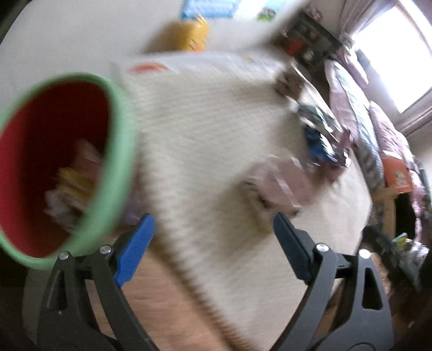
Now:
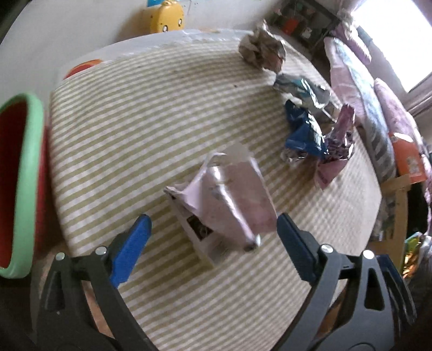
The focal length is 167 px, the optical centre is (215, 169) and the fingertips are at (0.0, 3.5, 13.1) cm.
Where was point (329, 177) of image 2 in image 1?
[333, 179]
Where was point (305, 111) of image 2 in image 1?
[319, 133]
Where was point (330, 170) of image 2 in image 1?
[334, 174]
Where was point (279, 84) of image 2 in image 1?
[299, 110]
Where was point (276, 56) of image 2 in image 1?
[298, 88]
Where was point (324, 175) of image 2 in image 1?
[330, 178]
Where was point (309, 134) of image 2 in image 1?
[323, 148]
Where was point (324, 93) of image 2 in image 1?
[331, 120]
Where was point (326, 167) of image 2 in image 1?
[332, 172]
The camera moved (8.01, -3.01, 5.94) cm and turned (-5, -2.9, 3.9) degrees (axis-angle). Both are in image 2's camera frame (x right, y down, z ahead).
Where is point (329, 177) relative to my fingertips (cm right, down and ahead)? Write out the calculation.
In image 1: (333, 179)
Lens distortion: too large to triangulate
Depth by eye ≈ 17.1 cm
Right of the camera ≈ 14.2 cm
Down from the camera ≈ 1.0 cm
Offset = (right, down, depth) - fingertips = (14.2, 1.0, 17.1) - (0.0, 3.5, 13.1) = (14.2, -2.5, 4.0) cm
Between the fingers? no
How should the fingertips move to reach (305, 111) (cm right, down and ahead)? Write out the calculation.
In image 1: (319, 133)
Lens distortion: too large to triangulate
Depth by eye ≈ 17.8 cm
Right of the camera ≈ 11.4 cm
Down from the camera ≈ -7.3 cm
Offset = (right, down, depth) - fingertips = (11.4, -7.3, 17.8) - (0.0, 3.5, 13.1) = (11.4, -10.8, 4.7) cm
Between the fingers? no
